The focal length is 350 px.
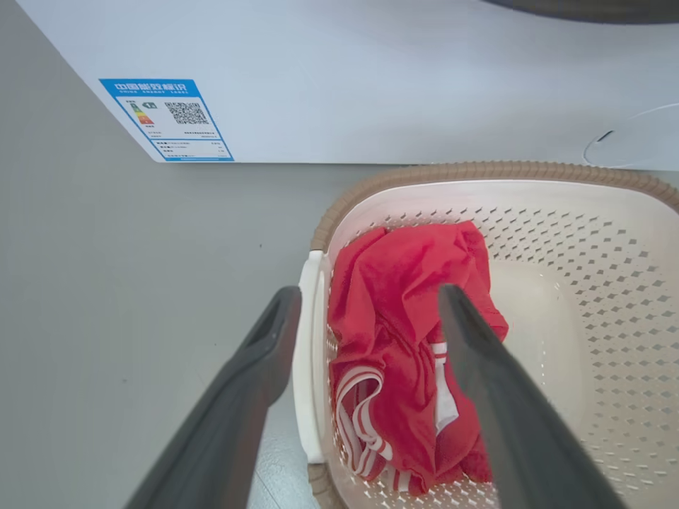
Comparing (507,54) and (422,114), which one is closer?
(507,54)

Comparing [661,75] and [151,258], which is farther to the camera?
[151,258]

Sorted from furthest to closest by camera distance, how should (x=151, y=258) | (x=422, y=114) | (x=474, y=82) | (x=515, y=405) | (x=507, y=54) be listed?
(x=151, y=258), (x=422, y=114), (x=474, y=82), (x=507, y=54), (x=515, y=405)

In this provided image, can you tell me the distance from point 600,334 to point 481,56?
0.920 ft

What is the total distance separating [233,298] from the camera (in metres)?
0.360

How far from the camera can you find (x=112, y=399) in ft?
1.107

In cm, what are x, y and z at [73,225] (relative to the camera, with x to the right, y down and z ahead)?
(-27.8, -3.1, 38.2)

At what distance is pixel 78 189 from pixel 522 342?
19.46 inches

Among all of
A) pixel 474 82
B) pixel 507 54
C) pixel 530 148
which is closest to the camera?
pixel 507 54

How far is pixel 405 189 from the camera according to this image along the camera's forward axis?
0.771ft

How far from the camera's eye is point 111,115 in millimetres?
416

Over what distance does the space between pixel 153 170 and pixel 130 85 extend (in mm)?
143

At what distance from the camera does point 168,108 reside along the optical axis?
0.292 metres

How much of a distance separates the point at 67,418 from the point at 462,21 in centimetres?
45.5

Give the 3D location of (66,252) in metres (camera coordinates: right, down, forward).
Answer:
(-0.280, -0.002, 0.375)

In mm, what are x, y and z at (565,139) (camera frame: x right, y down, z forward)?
(211, -108, 299)

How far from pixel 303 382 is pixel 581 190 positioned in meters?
0.237

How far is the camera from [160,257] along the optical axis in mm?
372

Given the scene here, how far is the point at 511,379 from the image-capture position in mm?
66

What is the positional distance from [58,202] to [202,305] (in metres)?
0.198

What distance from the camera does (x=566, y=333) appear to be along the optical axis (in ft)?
1.099

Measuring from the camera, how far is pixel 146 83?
264mm

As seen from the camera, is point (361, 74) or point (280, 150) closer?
point (361, 74)
